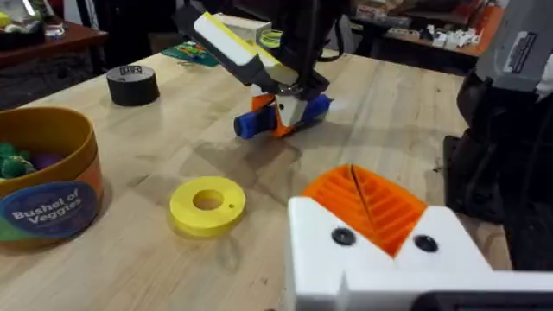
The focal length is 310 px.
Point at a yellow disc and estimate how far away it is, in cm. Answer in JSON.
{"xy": [207, 205], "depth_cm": 38.4}
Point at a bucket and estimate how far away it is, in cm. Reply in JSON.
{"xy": [47, 187], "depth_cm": 27.9}
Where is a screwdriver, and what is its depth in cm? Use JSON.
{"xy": [258, 121], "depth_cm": 48.4}
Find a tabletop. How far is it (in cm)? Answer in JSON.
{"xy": [130, 258], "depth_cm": 31.9}
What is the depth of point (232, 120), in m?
0.56
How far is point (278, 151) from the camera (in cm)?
49.7
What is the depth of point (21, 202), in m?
0.27
